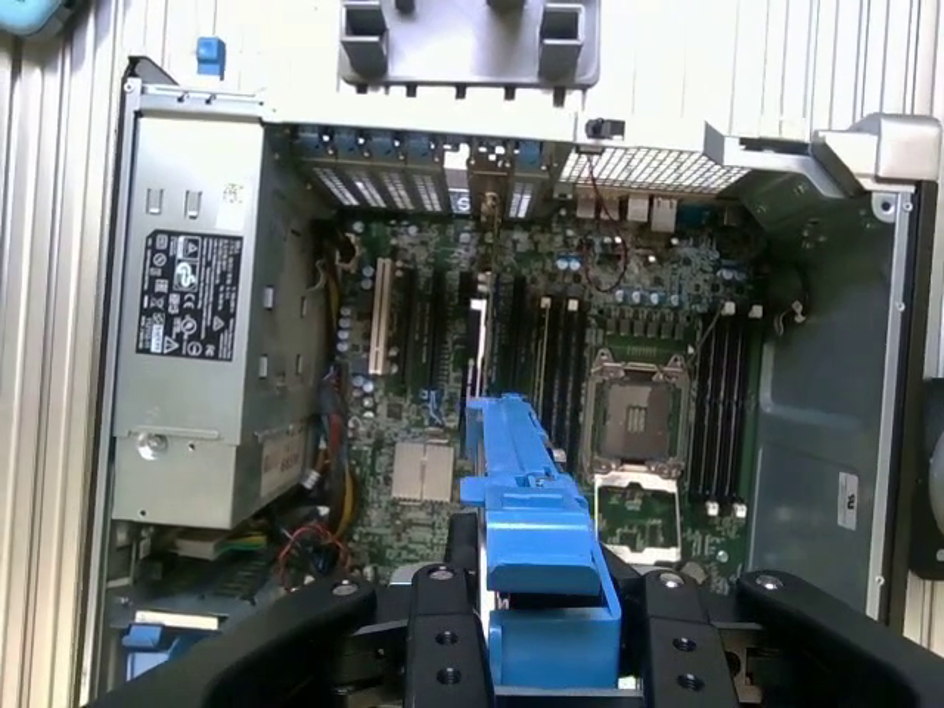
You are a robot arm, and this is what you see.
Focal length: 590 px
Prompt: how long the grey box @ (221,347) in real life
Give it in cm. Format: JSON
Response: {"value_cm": 21.0}

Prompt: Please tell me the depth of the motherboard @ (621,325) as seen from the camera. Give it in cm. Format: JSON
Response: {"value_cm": 43.6}

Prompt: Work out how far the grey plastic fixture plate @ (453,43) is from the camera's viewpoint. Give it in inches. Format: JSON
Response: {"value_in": 18.1}

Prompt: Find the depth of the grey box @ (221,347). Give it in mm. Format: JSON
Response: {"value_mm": 297}

